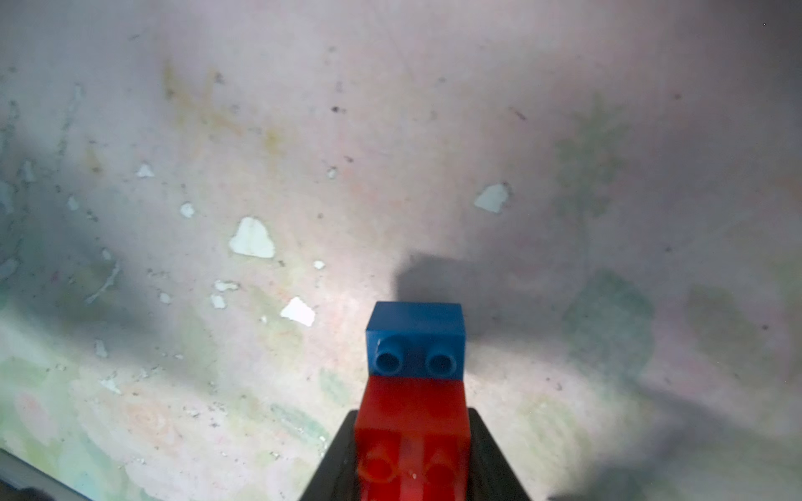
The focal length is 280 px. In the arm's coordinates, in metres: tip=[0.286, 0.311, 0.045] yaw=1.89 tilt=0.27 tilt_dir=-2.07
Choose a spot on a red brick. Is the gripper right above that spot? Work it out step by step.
Red brick: at (412, 406)
Spot straight below the gripper: (405, 419)
Error right in the picture ≈ 0.004 m
Error up in the picture ≈ 0.012 m
Picture right, in the arm's axes = (cos(yaw), sin(yaw)) = (cos(1.89), sin(1.89)) = (-0.314, 0.949)
Picture up, in the arm's axes = (-sin(yaw), cos(yaw)) = (-0.949, -0.314)
Move = error right * picture right + error up * picture up = 0.004 * (-0.314, 0.949) + 0.012 * (-0.949, -0.314) = (-0.013, 0.000) m
Goal = tip + move = (0.286, 0.311) + (-0.013, 0.000) = (0.273, 0.311) m
Distance to move = sqrt((-0.013)^2 + 0.000^2) = 0.013 m
Lined up (within 0.02 m)? 0.013 < 0.02, so yes
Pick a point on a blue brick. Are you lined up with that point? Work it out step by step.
Blue brick: at (416, 330)
Spot straight below the gripper: (405, 419)
Error right in the picture ≈ 0.003 m
Error up in the picture ≈ 0.029 m
Picture right, in the arm's axes = (cos(yaw), sin(yaw)) = (cos(1.89), sin(1.89)) = (-0.314, 0.949)
Picture up, in the arm's axes = (-sin(yaw), cos(yaw)) = (-0.949, -0.314)
Move = error right * picture right + error up * picture up = 0.003 * (-0.314, 0.949) + 0.029 * (-0.949, -0.314) = (-0.028, -0.006) m
Goal = tip + move = (0.286, 0.311) + (-0.028, -0.006) = (0.258, 0.305) m
Distance to move = sqrt((-0.028)^2 + (-0.006)^2) = 0.029 m
Lined up (within 0.02 m)? 0.029 >= 0.02, so no
